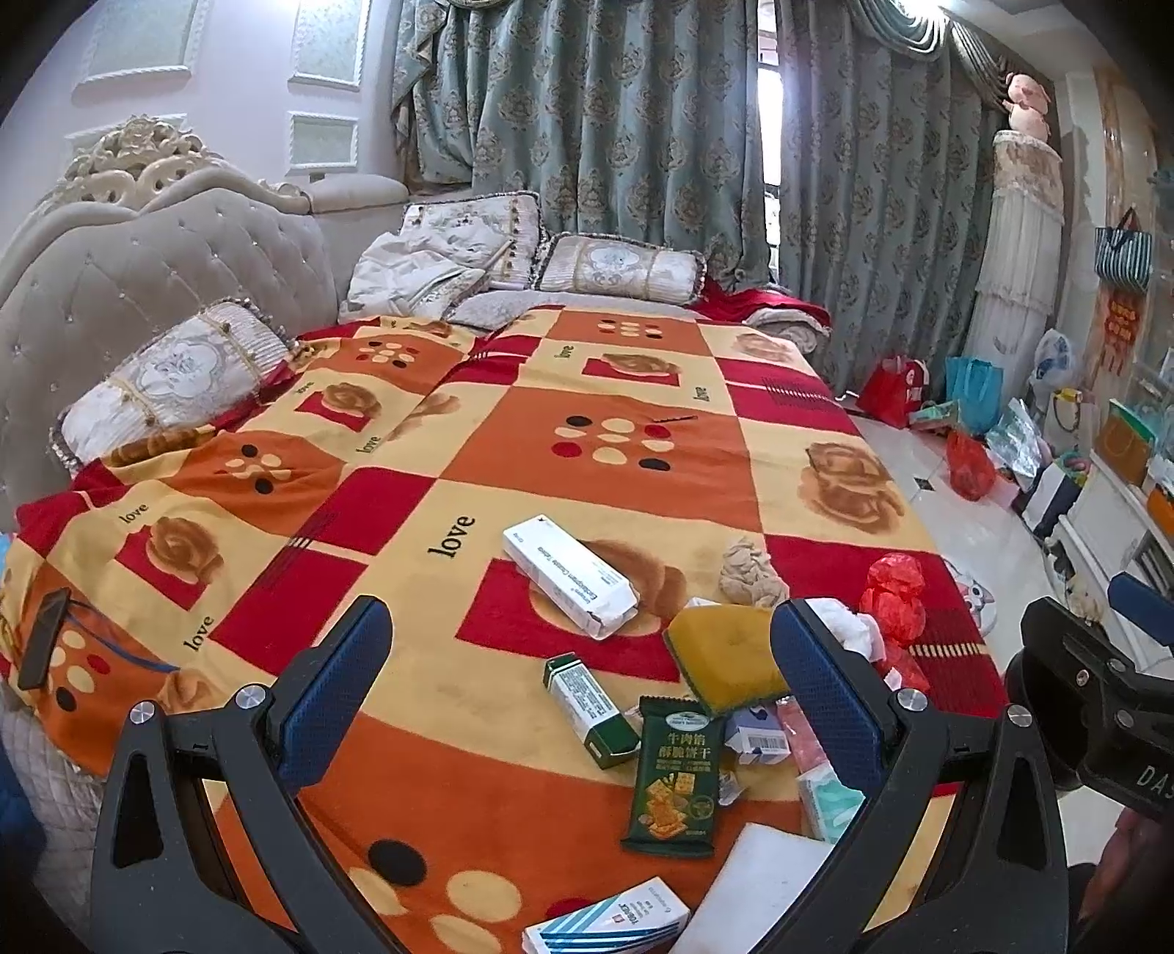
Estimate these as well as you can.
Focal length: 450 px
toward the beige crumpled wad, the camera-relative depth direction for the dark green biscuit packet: farther
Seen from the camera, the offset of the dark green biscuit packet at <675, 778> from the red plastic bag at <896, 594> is 19.4 cm left, 7.2 cm down and 8.1 cm back.
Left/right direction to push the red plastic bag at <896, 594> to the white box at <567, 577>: left.
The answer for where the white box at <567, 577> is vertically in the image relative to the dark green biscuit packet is up.
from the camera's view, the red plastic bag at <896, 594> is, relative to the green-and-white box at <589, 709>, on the right.
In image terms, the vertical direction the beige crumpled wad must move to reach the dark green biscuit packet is down.
